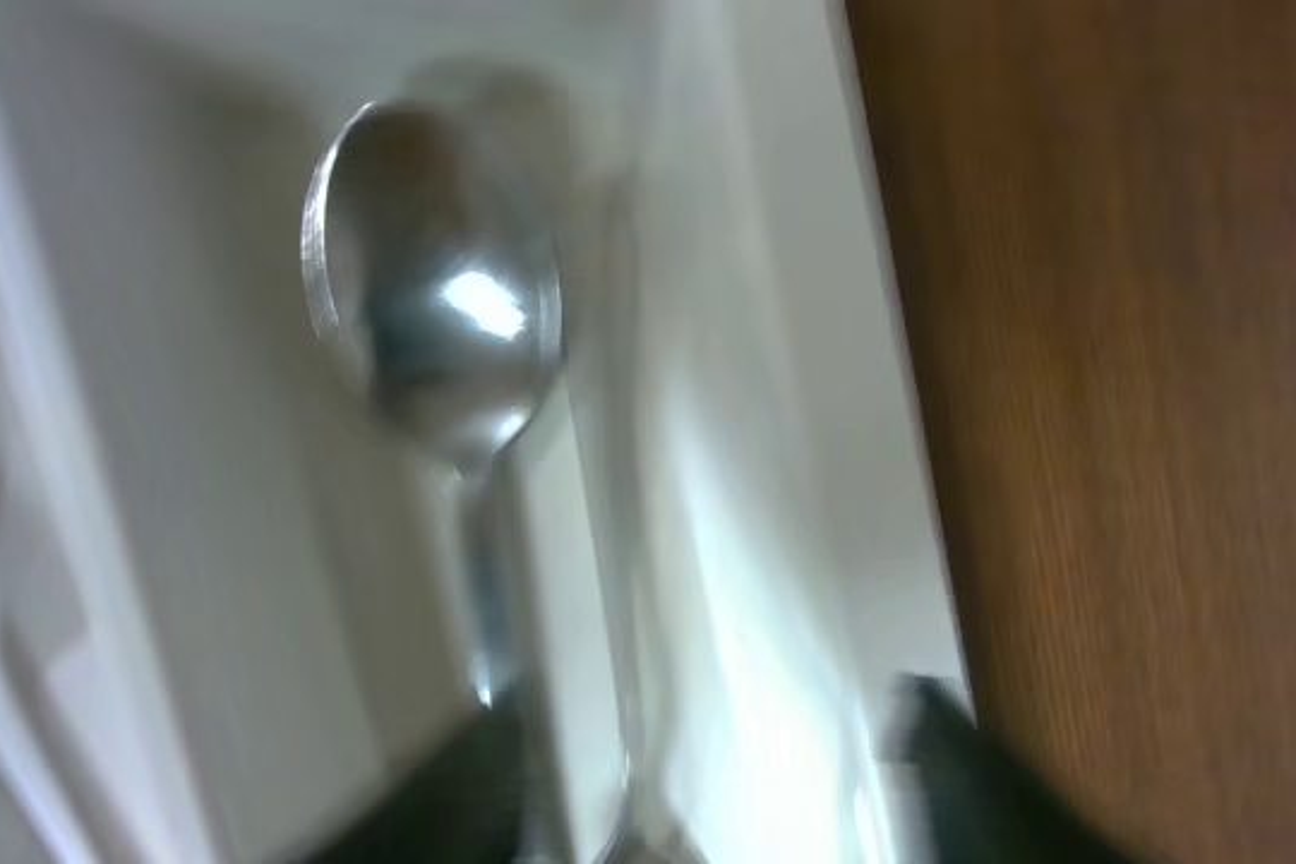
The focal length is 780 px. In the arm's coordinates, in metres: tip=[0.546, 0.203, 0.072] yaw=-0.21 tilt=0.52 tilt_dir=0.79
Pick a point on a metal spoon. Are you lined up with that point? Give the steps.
Metal spoon: pixel (426, 248)
Going straight down, the gripper lands at: (613, 591)
Offset right in the picture ≈ -0.038 m
Offset up in the picture ≈ 0.067 m
Picture right, in the arm's axes = (cos(yaw), sin(yaw)) = (cos(-0.21), sin(-0.21)) = (0.978, -0.208)
Picture up, in the arm's axes = (-sin(yaw), cos(yaw)) = (0.208, 0.978)
Move = offset right × picture right + offset up × picture up = -0.038 × (0.978, -0.208) + 0.067 × (0.208, 0.978) = (-0.023, 0.073) m
New position = tip + move = (0.546, 0.203) + (-0.023, 0.073) = (0.523, 0.276) m
Distance to move = √((-0.023)² + 0.073²) = 0.077 m
Lined up (within 0.02 m)? 0.077 ≥ 0.02, so no
